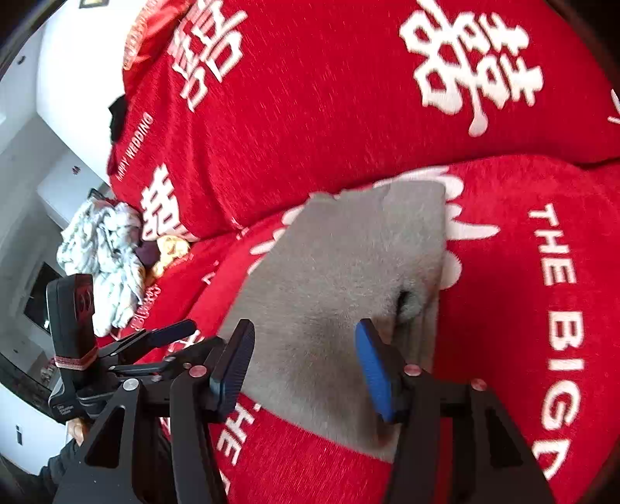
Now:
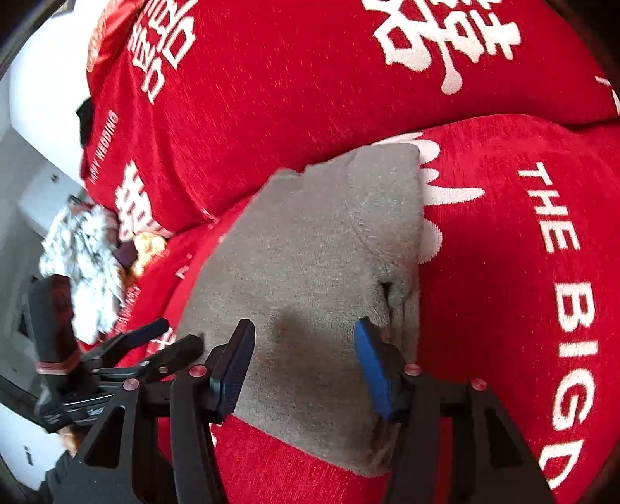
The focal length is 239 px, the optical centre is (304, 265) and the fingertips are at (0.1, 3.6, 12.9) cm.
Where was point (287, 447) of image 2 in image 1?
[319, 441]
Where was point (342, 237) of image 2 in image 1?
[376, 264]
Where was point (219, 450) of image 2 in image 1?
[247, 446]
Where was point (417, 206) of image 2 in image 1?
[441, 241]
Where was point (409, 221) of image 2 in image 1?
[433, 254]
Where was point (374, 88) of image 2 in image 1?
[409, 125]
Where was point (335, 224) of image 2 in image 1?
[371, 253]
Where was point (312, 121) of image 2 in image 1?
[350, 150]
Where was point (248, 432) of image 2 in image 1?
[281, 427]
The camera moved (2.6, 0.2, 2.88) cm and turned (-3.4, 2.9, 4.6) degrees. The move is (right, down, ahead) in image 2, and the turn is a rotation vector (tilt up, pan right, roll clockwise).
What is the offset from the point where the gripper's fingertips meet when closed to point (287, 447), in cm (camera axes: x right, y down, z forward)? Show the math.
Match in image 1: (319, 441)
Lens distortion: too large to triangulate
Estimated depth: about 12.7 cm
Right of the camera: about -1.1 cm
Down from the camera: about 12.3 cm
From the fingertips = (right, down, depth) - fingertips = (-1.1, 12.3, 12.7) - (0.1, 3.6, 12.9) = (-1.2, 8.7, -0.2) cm
If I closed now, would that point be between the fingertips? no
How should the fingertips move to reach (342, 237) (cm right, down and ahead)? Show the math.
Match in image 1: (376, 264)
Lens distortion: too large to triangulate
Estimated depth: about 15.5 cm
Right of the camera = (x - centre x) * depth / focal length = (342 - 304) * 15.5 / 239 = 2.5 cm
Down from the camera = (y - centre y) * depth / focal length = (237 - 265) * 15.5 / 239 = -1.8 cm
From the fingertips = (right, down, depth) - fingertips = (2.5, -1.8, 15.5) - (0.1, 3.6, 12.9) = (2.4, -5.4, 2.6) cm
If I closed now, would that point be between the fingertips? no
